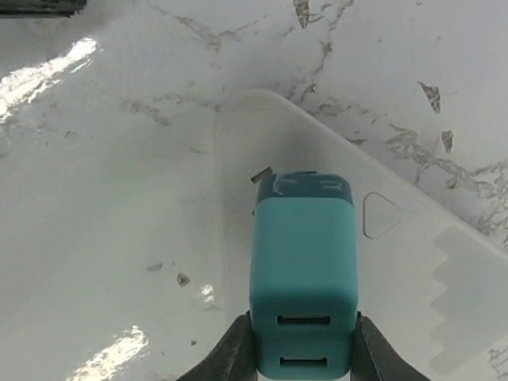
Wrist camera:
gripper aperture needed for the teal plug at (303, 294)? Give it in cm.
2.7
